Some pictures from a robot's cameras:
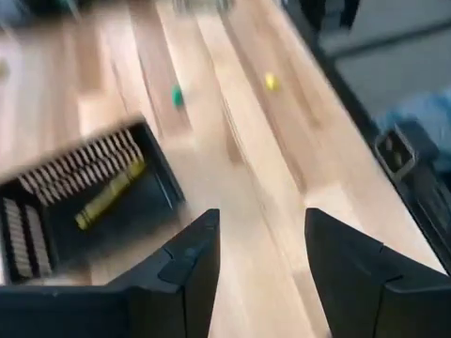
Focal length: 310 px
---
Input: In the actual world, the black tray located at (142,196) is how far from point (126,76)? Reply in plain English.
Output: Looks like 19.3cm.
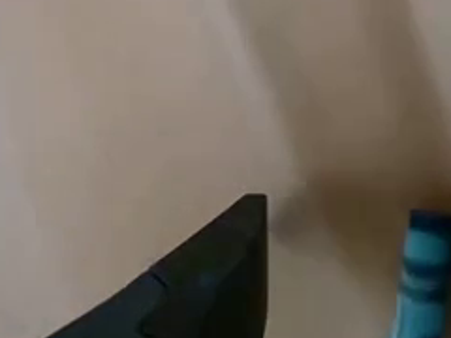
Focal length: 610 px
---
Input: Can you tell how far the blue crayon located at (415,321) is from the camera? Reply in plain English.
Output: I'd say 10.3cm.
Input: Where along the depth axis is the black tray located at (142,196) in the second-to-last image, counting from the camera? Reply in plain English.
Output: It's 32.8cm away.
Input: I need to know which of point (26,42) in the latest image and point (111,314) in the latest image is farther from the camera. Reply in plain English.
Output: Point (26,42) in the latest image is deeper.
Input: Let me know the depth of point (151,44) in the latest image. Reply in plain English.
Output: I'd estimate 11.2cm.
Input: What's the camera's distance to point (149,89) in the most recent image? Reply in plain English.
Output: Approximately 11.2cm.
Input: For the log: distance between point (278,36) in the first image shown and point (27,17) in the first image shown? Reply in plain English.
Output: Looks like 39.7cm.
